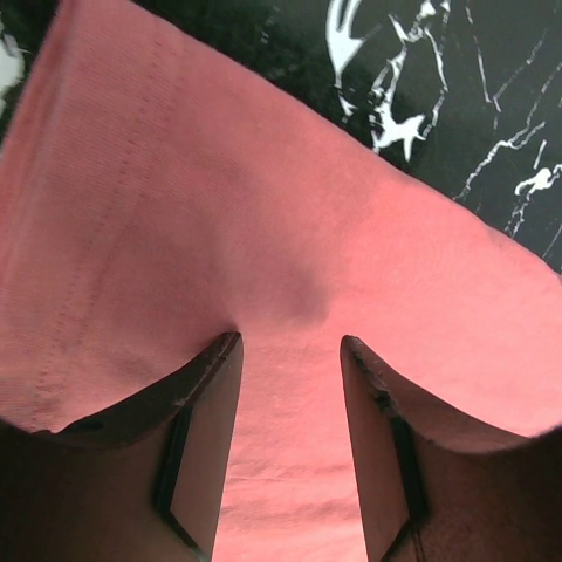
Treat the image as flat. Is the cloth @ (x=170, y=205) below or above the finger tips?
Above
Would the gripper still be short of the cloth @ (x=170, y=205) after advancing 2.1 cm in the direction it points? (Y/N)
N
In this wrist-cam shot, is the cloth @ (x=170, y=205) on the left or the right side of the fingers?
Left
